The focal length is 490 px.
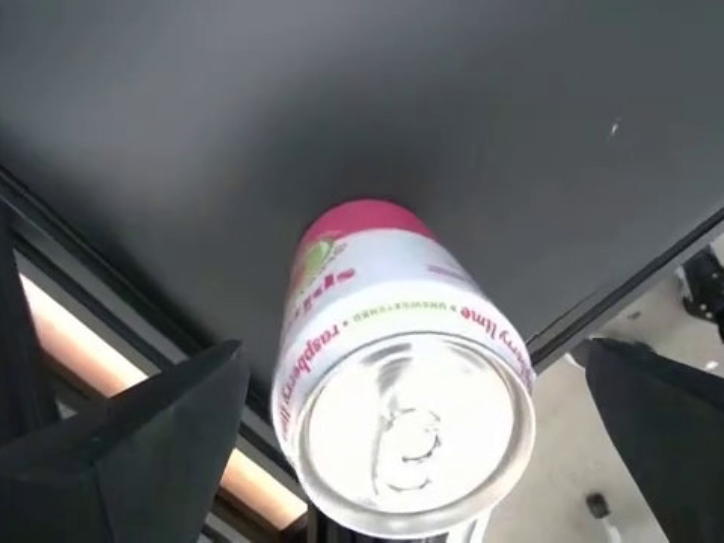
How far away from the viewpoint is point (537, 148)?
21.6 centimetres

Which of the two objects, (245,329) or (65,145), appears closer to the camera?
(65,145)

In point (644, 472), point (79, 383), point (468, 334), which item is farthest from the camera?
point (79, 383)

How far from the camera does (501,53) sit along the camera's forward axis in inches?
7.92

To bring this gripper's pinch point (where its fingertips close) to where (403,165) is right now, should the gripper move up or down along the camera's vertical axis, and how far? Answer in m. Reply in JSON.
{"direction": "up", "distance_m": 0.067}

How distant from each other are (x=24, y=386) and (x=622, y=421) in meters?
0.153

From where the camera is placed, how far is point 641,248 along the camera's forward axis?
0.777 ft

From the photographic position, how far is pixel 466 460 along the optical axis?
0.399 feet

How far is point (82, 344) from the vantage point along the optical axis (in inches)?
8.84

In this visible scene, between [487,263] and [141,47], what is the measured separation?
17.5 cm

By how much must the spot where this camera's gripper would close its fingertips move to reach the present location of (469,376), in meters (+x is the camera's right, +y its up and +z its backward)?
(0.012, -0.004, -0.003)

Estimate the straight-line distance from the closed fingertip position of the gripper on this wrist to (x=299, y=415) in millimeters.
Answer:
29

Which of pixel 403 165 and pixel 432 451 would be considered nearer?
pixel 432 451

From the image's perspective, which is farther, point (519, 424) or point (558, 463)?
point (558, 463)

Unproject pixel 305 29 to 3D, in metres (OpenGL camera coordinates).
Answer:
(-0.022, 0.096, -0.194)

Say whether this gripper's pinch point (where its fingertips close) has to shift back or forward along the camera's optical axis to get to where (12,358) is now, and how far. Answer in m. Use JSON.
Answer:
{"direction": "forward", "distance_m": 0.035}

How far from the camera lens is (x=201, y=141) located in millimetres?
207

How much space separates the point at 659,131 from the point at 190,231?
0.708 ft

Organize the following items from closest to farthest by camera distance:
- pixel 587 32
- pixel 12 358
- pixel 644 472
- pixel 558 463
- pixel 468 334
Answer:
pixel 644 472, pixel 468 334, pixel 12 358, pixel 587 32, pixel 558 463

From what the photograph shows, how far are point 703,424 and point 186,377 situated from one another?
0.275 ft

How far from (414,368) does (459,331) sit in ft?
0.043

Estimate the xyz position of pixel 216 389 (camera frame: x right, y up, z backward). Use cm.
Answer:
(-2.8, -2.3, -9.6)

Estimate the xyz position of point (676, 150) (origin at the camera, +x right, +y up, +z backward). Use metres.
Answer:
(0.144, 0.056, -0.220)

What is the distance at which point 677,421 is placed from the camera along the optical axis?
77 mm

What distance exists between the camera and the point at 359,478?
0.121 metres

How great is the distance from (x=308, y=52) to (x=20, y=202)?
132 millimetres

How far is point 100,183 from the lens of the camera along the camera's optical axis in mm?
211
